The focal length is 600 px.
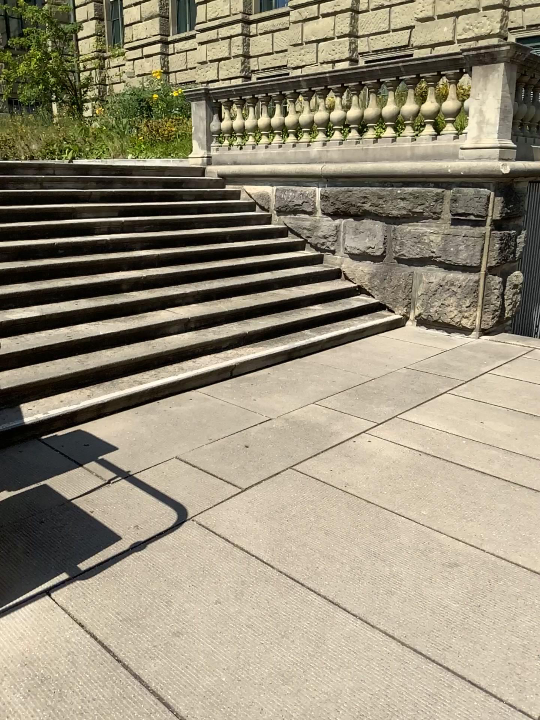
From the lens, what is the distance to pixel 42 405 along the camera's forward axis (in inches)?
166

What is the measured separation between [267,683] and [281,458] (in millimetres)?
1679

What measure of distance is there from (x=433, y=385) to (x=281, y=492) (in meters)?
2.10

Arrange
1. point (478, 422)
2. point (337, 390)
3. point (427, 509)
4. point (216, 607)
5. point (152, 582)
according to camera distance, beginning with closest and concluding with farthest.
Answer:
point (216, 607) < point (152, 582) < point (427, 509) < point (478, 422) < point (337, 390)

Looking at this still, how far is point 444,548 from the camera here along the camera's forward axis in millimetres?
2670

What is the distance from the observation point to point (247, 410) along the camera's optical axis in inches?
170

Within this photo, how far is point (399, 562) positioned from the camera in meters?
2.57

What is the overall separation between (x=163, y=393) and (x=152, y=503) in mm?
1710

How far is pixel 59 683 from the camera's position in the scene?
6.38 ft

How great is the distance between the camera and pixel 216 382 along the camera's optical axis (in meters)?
4.91

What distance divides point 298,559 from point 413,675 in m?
0.72

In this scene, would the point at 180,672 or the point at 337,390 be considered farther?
the point at 337,390

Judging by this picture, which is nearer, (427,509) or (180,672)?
(180,672)

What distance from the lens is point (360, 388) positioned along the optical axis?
478 centimetres

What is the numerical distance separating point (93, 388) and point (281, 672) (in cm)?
295

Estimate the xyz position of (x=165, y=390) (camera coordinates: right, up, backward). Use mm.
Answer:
(-810, -306, -4707)

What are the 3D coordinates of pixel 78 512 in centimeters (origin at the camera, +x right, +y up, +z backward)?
(-94, -79, -296)

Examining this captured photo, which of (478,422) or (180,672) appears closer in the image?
(180,672)

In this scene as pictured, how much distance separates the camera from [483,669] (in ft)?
6.63

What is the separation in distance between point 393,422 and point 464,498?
1041 millimetres

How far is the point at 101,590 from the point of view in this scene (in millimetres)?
2377

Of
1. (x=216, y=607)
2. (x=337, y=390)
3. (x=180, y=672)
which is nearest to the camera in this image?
(x=180, y=672)

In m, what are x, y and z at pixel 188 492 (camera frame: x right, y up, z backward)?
(-0.42, -0.74, -3.16)
